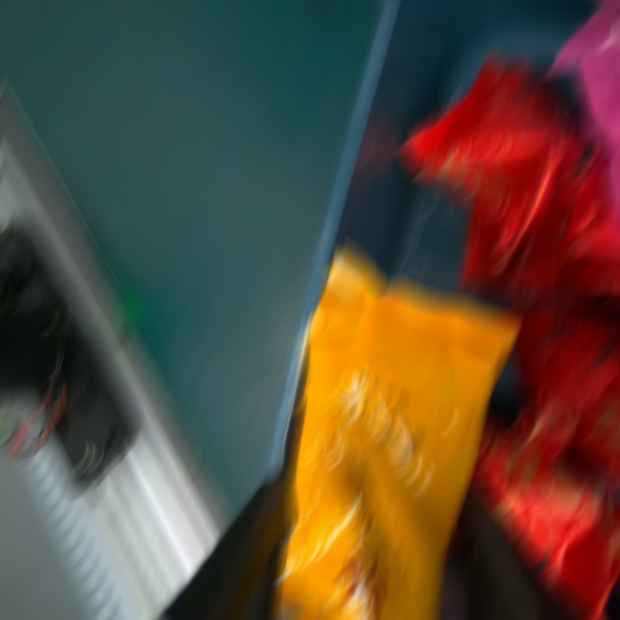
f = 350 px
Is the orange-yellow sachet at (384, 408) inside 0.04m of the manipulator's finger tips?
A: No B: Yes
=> B
